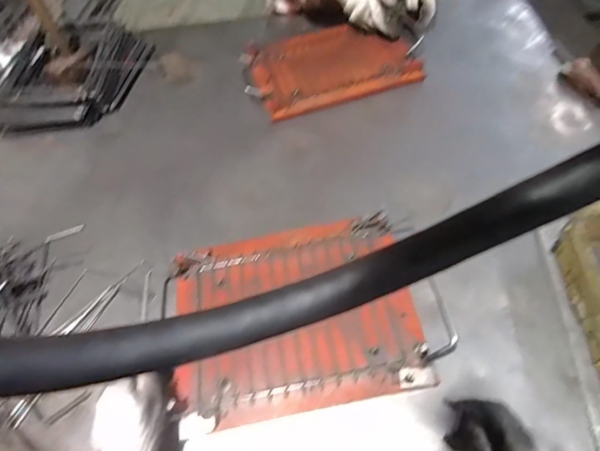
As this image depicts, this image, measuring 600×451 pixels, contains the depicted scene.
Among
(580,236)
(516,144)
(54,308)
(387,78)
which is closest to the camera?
(580,236)

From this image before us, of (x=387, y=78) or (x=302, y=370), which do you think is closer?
(x=302, y=370)

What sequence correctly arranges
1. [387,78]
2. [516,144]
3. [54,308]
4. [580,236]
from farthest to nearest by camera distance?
1. [387,78]
2. [516,144]
3. [54,308]
4. [580,236]

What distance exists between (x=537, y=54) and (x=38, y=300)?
3.064 ft

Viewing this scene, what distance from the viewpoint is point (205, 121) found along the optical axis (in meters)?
0.759

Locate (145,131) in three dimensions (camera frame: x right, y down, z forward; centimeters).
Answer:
(-28.8, -17.6, 78.7)

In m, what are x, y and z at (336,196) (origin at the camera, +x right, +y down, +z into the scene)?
(0.058, -0.045, 0.648)

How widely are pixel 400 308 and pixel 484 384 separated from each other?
0.407 feet

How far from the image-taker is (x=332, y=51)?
85.5 cm

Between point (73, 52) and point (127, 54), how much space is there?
0.108 meters

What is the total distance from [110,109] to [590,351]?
0.879m

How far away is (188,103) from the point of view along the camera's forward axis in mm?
796

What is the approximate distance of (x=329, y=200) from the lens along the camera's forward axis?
0.647 meters

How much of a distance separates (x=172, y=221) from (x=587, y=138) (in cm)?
67.0

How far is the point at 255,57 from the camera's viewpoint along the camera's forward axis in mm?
856

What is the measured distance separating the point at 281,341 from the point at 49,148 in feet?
1.974

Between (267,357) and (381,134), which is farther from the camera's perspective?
(381,134)

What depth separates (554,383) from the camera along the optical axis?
451 millimetres

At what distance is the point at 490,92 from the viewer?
70.8 cm

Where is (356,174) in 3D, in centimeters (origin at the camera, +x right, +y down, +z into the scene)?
(9.2, -8.3, 66.4)

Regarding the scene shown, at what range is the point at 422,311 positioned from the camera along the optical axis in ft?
1.677

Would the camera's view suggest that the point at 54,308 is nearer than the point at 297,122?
Yes

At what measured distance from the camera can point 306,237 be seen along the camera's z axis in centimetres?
58.8
